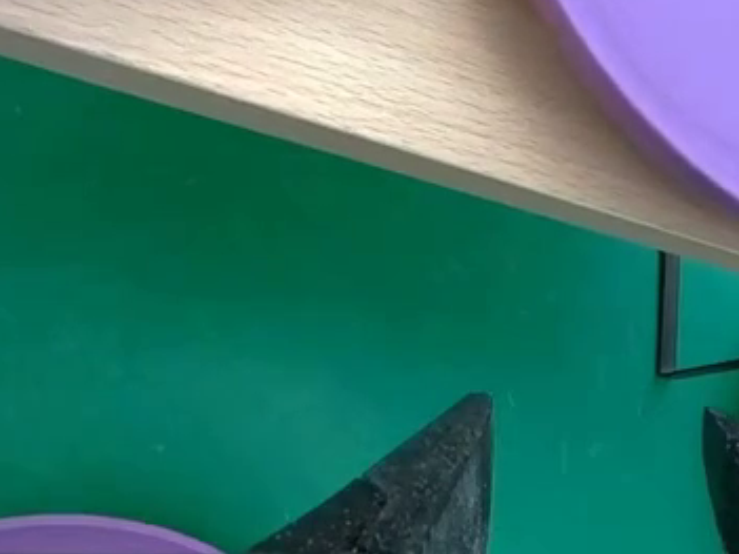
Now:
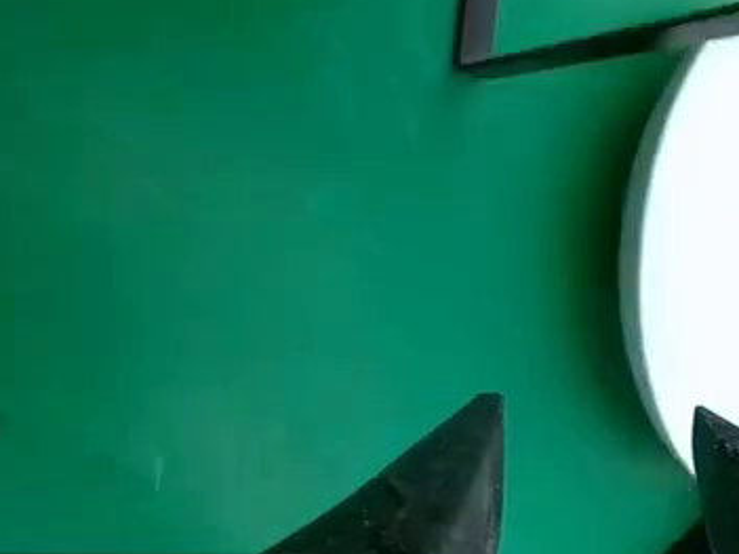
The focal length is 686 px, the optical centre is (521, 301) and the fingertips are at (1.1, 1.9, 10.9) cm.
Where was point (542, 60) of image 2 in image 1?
[707, 369]
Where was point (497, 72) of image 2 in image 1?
[682, 376]
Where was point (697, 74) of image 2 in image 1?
out of view
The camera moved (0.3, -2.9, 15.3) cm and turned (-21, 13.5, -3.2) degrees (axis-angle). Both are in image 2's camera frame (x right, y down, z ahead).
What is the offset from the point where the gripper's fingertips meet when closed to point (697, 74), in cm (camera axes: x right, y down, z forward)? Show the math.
Match in image 1: out of view, so can't triangulate
Depth by eye ≈ 21.6 cm
Right of the camera = (x - centre x) * depth / focal length = (697 - 521) * 21.6 / 686 = 5.5 cm
Down from the camera = (y - centre y) * depth / focal length = (74 - 301) * 21.6 / 686 = -7.1 cm
From the fingertips = (right, down, depth) - fingertips = (5.5, -7.1, 21.6) - (1.1, 1.9, 10.9) = (4.4, -9.0, 10.7) cm
Between the fingers? no
